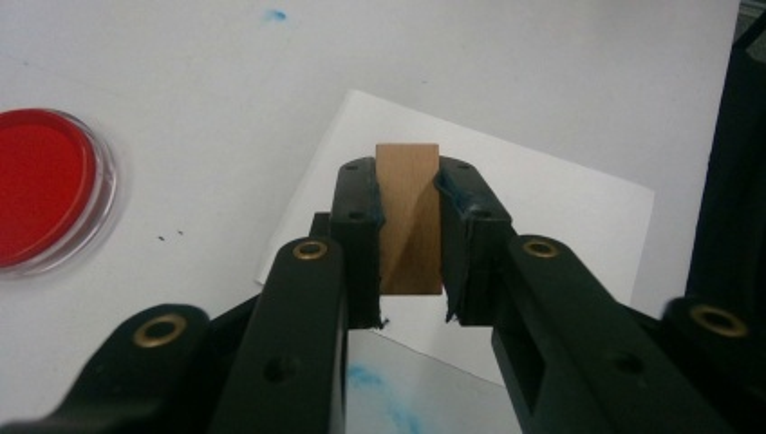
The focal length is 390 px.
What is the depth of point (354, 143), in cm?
18.8
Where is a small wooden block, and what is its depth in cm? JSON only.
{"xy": [409, 217], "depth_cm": 10.1}
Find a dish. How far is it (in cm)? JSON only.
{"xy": [42, 185], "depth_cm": 17.5}
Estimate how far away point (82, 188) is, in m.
0.172
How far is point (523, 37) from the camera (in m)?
0.200
